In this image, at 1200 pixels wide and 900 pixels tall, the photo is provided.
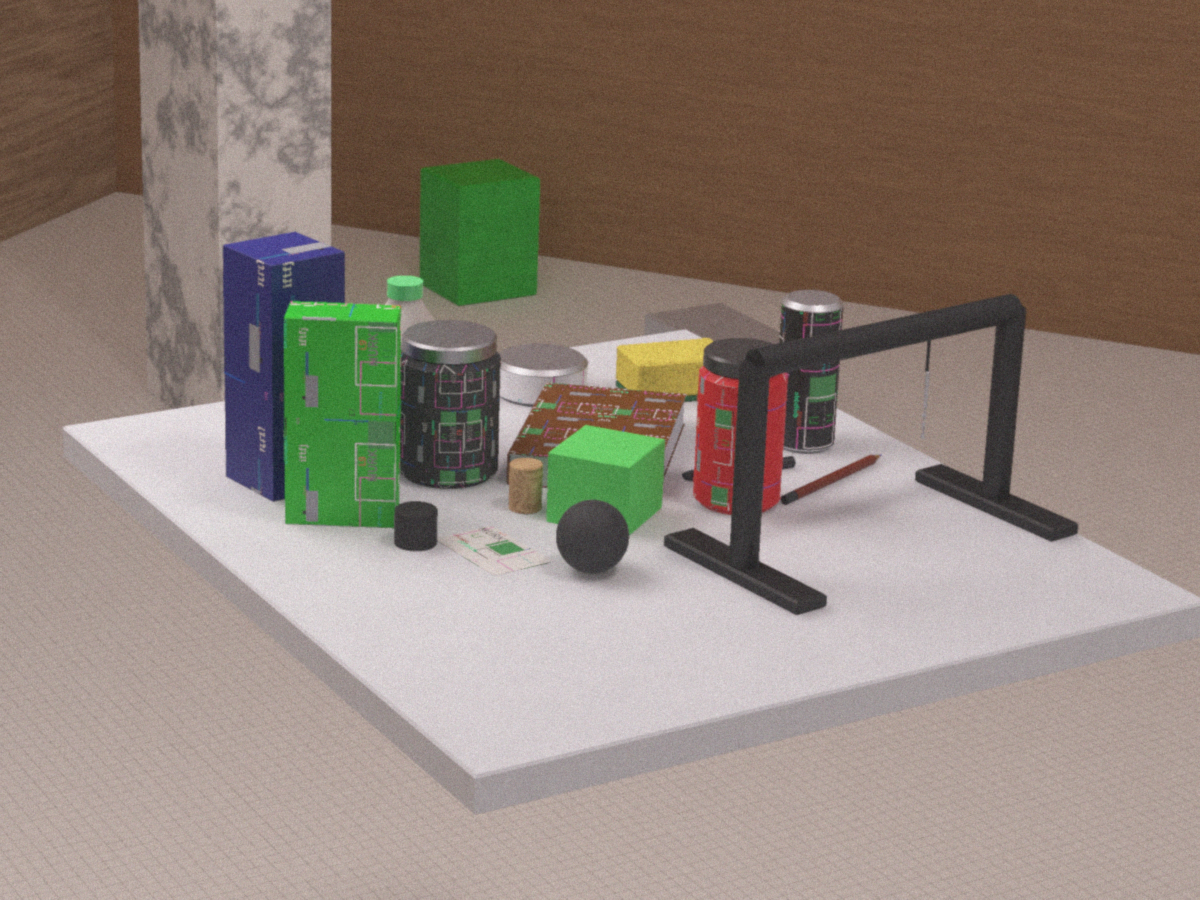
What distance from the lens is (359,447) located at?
7.286ft

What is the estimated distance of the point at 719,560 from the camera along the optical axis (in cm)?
217.4

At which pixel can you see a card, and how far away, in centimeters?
(493, 550), 220.7 centimeters

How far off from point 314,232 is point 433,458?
2424 millimetres

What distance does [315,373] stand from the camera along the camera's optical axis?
220.0 centimetres

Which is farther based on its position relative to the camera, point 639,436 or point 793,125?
point 793,125

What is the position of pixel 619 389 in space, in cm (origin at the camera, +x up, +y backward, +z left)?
(5.3, -249.3, -1.7)

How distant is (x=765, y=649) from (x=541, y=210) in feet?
12.56

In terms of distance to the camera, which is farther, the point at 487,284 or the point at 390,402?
the point at 487,284

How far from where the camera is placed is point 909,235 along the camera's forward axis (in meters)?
5.53

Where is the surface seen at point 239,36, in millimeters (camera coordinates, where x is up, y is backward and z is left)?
(659, -4504, 575)

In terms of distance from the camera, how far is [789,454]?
7.987 ft

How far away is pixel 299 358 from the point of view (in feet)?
7.21

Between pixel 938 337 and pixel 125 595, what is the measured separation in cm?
217.1

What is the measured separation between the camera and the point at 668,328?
186.60 inches

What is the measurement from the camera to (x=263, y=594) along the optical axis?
2.11m

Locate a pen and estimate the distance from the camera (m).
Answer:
[829,479], 2.361 m

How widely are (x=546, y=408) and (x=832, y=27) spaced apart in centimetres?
315.3

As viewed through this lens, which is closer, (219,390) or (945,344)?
(219,390)
